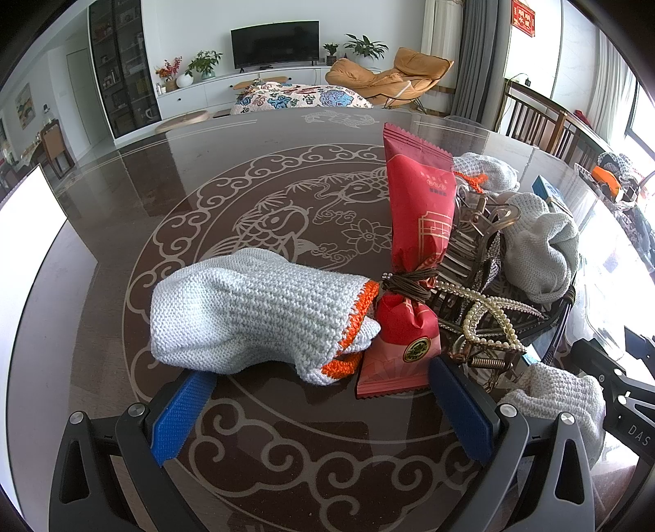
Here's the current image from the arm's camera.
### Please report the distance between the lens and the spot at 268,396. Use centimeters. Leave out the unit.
10.3

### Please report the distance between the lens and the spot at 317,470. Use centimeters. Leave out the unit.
8.4

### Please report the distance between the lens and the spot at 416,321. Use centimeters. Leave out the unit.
9.3

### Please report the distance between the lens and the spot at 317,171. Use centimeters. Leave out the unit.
21.2

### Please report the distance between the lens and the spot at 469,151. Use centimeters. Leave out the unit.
27.2

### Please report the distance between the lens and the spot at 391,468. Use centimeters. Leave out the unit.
8.3

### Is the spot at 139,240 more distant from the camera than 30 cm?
no

